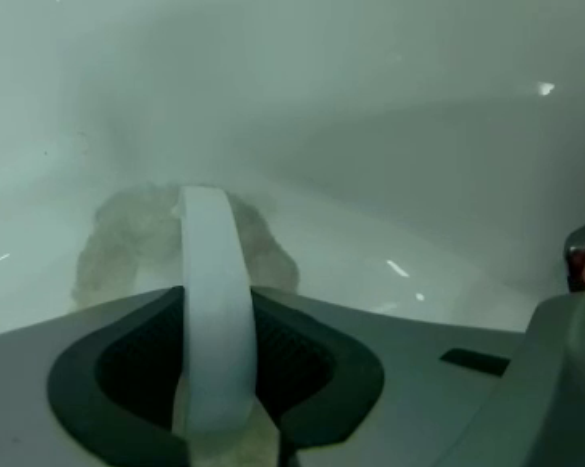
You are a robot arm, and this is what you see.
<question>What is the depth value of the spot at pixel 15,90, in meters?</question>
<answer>0.099 m</answer>
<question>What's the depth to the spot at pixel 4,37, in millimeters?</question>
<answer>70 mm</answer>
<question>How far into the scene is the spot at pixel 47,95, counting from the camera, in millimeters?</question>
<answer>124 mm</answer>
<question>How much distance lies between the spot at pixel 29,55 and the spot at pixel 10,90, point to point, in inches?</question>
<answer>1.8 in</answer>
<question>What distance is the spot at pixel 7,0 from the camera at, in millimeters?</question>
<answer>54 mm</answer>
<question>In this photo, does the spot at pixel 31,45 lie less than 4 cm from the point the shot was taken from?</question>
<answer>no</answer>
